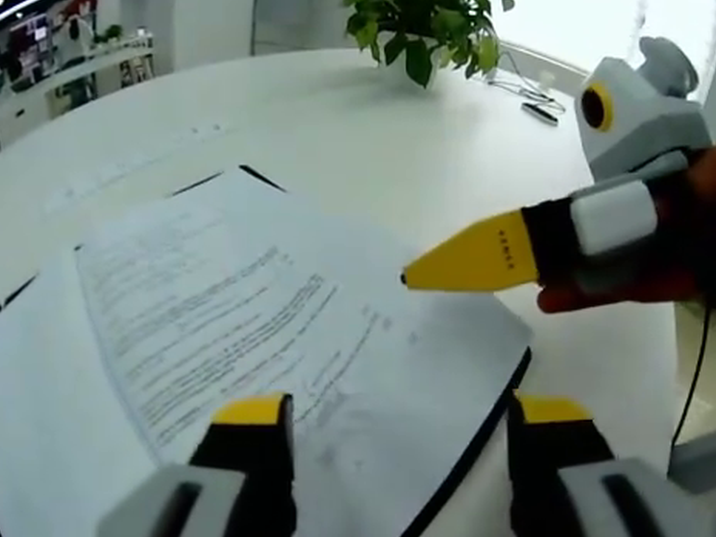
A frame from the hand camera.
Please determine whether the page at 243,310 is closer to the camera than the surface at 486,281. no
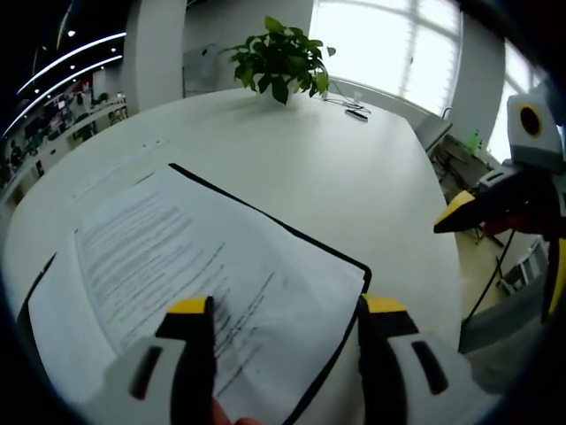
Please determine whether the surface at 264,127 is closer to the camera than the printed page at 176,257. no
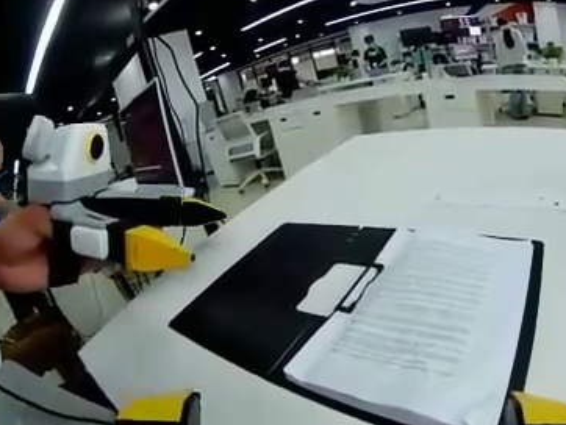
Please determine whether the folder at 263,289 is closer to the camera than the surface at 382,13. yes
